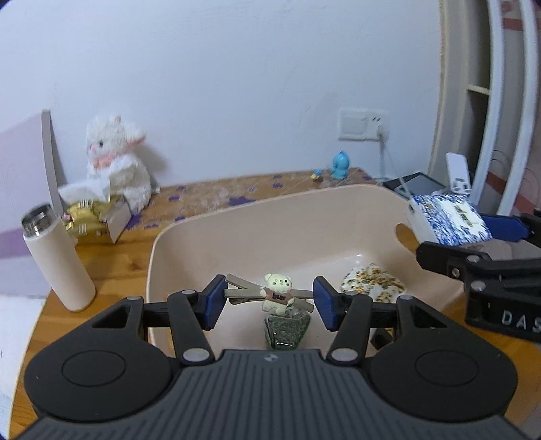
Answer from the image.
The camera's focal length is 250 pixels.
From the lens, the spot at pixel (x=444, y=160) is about 744 mm away.
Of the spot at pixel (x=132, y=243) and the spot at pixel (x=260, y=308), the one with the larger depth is the spot at pixel (x=132, y=243).
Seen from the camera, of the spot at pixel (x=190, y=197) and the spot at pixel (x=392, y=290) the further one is the spot at pixel (x=190, y=197).
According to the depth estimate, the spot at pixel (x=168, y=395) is 42 mm from the camera.
